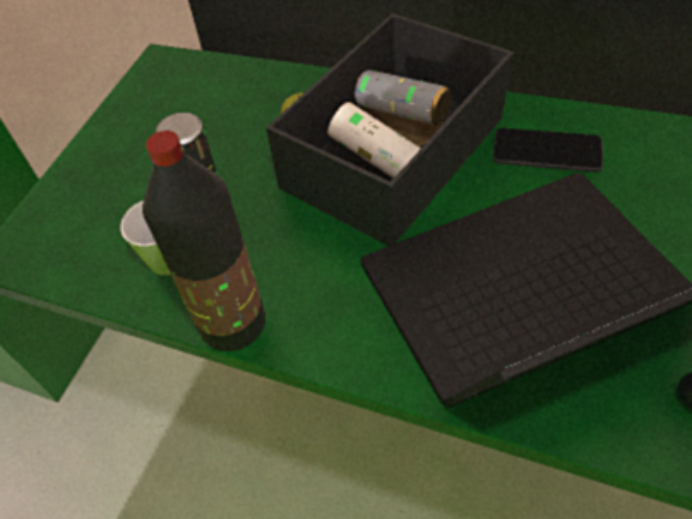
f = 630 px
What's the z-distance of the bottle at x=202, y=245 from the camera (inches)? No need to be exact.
24

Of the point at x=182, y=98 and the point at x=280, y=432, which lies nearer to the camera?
point at x=182, y=98

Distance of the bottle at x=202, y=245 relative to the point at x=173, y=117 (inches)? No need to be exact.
13

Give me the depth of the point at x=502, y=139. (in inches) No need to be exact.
38

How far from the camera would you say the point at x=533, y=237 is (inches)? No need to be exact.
33

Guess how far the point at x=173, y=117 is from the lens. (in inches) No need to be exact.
34

